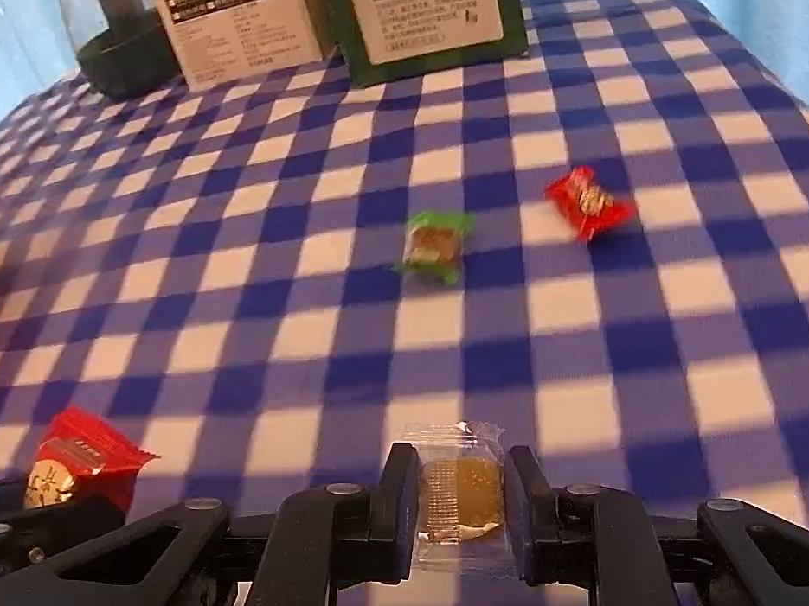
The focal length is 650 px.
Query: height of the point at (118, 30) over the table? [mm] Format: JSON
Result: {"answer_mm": 64}
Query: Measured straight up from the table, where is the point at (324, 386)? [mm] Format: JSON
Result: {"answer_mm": 0}
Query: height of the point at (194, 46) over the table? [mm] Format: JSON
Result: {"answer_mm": 37}
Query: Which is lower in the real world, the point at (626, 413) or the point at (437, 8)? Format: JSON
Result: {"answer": "point at (626, 413)"}
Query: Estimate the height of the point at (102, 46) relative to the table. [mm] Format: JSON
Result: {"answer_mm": 55}
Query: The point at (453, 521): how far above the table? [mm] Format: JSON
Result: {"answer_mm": 73}
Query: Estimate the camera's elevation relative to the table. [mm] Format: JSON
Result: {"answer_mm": 194}
